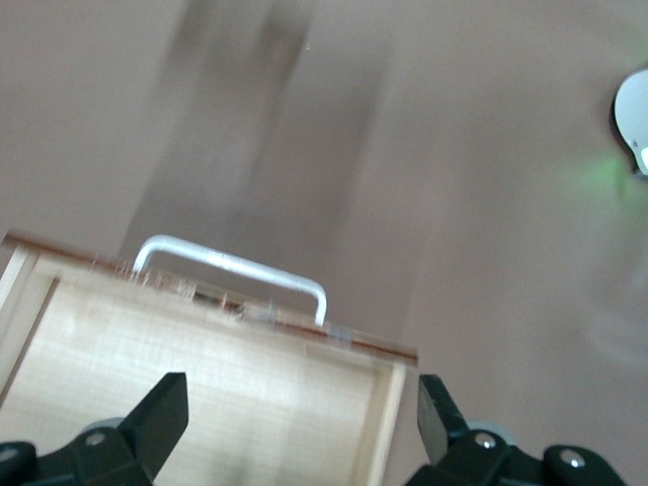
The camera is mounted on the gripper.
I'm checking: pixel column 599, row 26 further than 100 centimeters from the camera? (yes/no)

no

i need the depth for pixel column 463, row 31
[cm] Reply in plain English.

Pixel column 463, row 31 is at a depth of 56.2 centimeters.

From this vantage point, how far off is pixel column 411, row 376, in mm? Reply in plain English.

The z-distance from the camera to pixel column 411, row 376 is 492 millimeters.

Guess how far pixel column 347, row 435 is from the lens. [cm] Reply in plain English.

In camera coordinates, pixel column 347, row 435 has a depth of 44.1 centimeters.

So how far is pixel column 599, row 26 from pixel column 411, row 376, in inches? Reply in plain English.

Pixel column 411, row 376 lies at a distance from pixel column 599, row 26 of about 23.6 inches.

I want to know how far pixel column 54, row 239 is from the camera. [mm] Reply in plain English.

Pixel column 54, row 239 appears at a camera distance of 450 millimeters.

